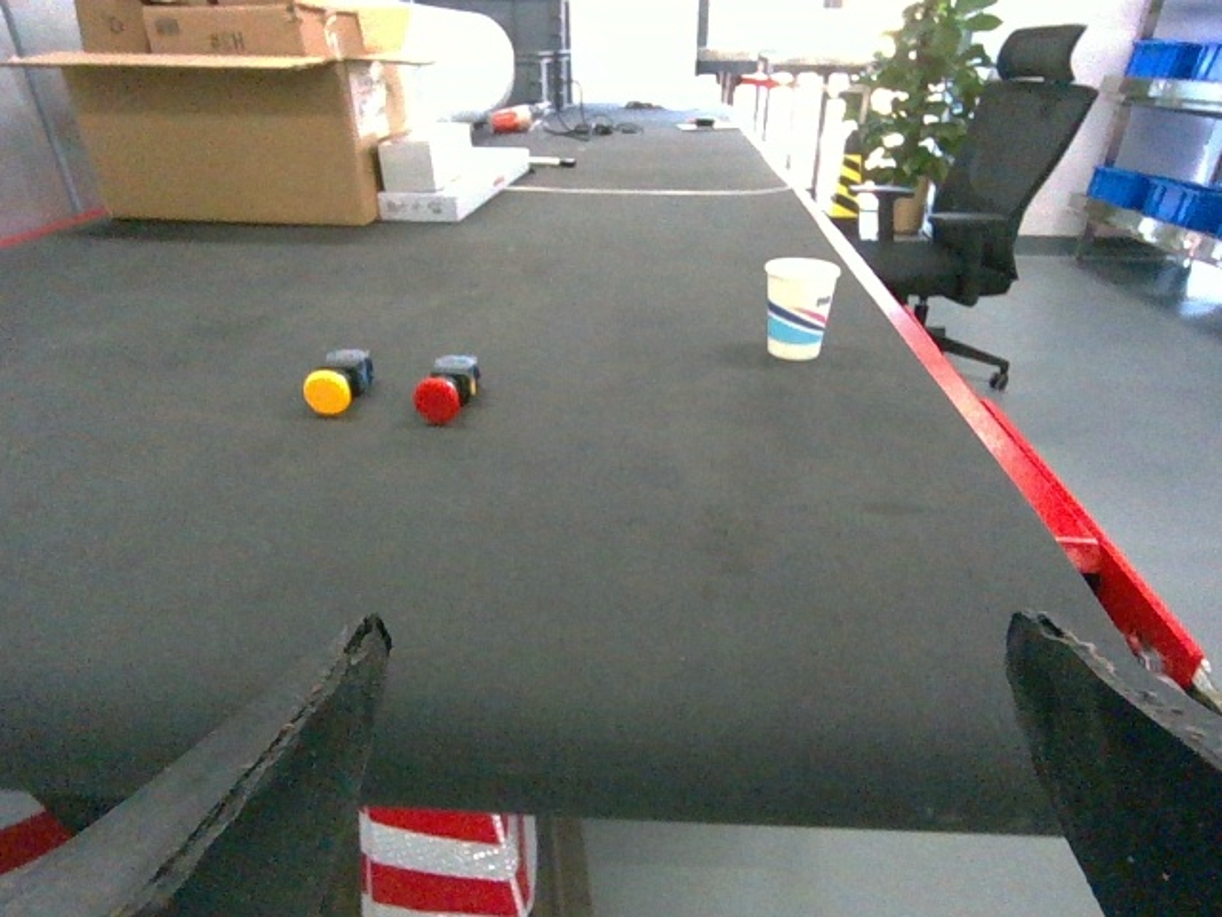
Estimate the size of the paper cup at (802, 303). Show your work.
Actual size ≈ 10.2 cm
Opposite edges: (802, 258), (802, 360)
Size in the image = 360 - 258 = 102 px
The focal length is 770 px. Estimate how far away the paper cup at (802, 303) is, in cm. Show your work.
Depth = focal length * actual size / size in the image = 770 * 10.2 / 102 = 77.0 cm
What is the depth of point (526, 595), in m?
0.463
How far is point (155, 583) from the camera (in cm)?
47.2
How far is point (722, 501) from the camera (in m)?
0.555
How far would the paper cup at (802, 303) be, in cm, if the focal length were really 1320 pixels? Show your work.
Depth = focal length * actual size / size in the image = 1320 * 10.2 / 102 = 132.0 cm
